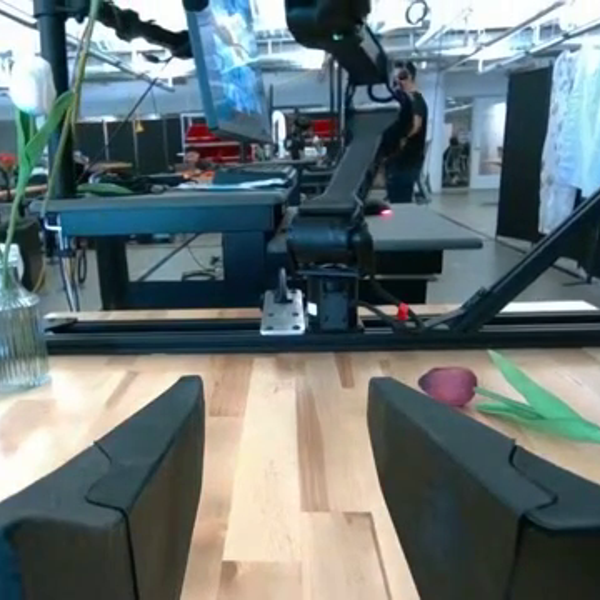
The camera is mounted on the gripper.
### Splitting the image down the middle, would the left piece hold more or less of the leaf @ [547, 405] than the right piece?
less

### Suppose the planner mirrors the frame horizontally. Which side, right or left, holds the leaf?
left

